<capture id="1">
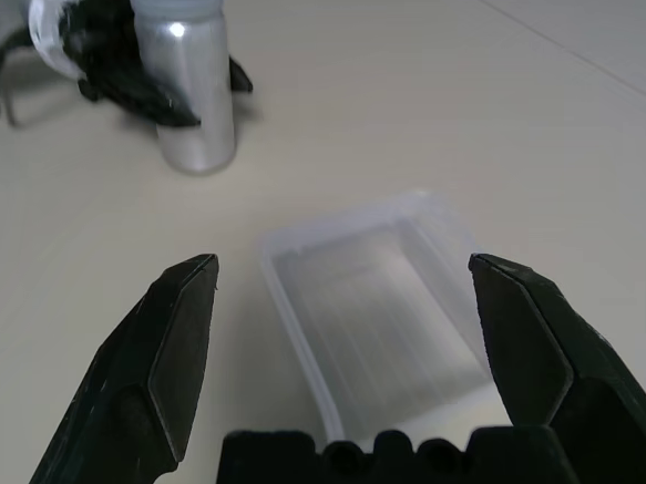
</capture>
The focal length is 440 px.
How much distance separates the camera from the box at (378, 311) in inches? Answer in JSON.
{"result_in": 9.4}
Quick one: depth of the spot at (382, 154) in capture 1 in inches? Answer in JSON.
{"result_in": 13.1}
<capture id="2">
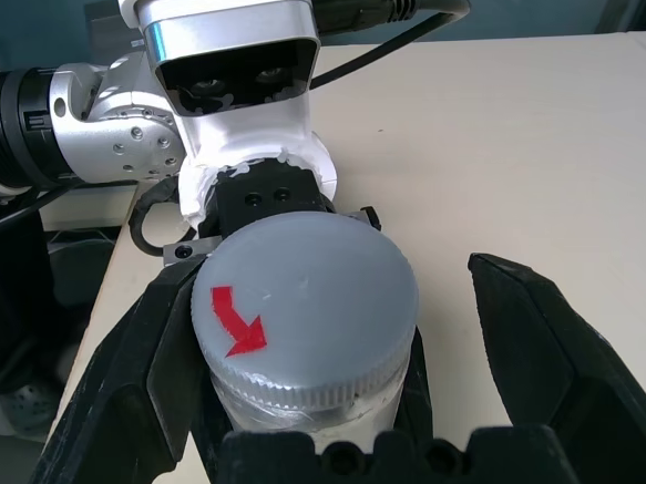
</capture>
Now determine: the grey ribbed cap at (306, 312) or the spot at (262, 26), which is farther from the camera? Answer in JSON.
{"result": "spot at (262, 26)"}
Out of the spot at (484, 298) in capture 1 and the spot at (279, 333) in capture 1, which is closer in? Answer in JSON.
{"result": "spot at (484, 298) in capture 1"}
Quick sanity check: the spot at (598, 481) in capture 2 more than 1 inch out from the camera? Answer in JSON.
{"result": true}
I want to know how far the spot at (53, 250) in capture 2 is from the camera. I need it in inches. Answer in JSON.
{"result_in": 41.4}
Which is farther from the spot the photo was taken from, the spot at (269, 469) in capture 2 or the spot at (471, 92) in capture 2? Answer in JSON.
{"result": "spot at (471, 92) in capture 2"}
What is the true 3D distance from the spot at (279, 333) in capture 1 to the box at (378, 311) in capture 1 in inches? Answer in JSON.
{"result_in": 2.2}
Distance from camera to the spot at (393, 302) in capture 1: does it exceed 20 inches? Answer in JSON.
{"result": false}
